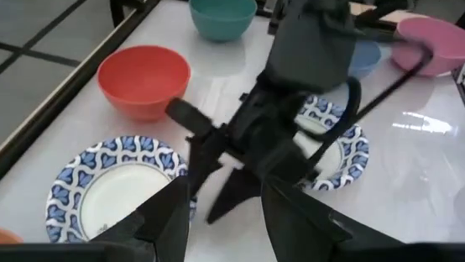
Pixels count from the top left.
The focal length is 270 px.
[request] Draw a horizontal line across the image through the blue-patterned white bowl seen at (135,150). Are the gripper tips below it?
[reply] yes
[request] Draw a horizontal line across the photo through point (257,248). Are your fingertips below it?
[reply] no
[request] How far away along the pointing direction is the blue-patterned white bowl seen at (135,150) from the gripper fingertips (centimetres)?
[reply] ~27.8 cm
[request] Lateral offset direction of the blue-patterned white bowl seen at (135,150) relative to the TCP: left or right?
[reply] left
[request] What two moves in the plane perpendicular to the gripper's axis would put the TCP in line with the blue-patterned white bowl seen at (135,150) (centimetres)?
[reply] 10.8 cm to the left / 9.4 cm down
